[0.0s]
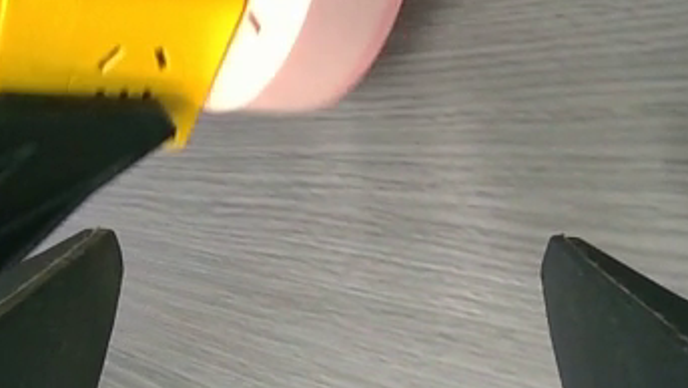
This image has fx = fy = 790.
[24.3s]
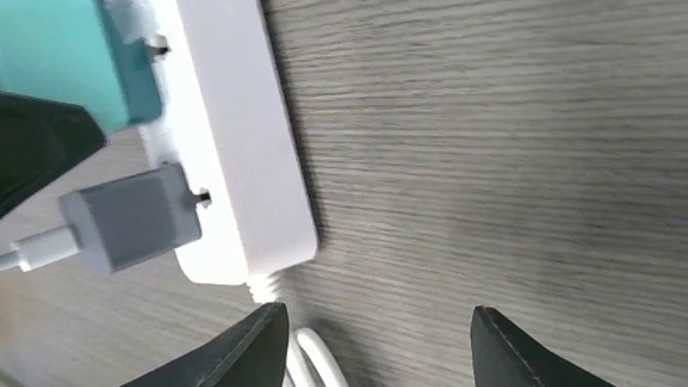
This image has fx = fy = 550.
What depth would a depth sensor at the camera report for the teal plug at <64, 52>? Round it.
The camera is 0.16 m from the teal plug at <64, 52>.
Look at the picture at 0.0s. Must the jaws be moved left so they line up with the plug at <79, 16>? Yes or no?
yes
